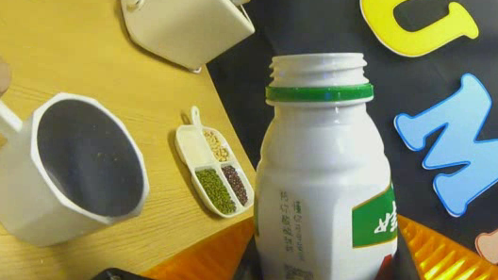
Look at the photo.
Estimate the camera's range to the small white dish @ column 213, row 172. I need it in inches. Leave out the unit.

16.0

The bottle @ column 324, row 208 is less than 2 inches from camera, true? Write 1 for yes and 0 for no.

0

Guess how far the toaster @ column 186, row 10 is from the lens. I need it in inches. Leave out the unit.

15.5

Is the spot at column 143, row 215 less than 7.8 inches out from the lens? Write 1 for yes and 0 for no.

0

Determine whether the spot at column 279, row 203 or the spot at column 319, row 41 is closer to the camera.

spot at column 279, row 203

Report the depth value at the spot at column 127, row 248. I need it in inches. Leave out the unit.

8.7

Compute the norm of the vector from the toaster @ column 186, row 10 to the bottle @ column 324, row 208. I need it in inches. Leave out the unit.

15.6

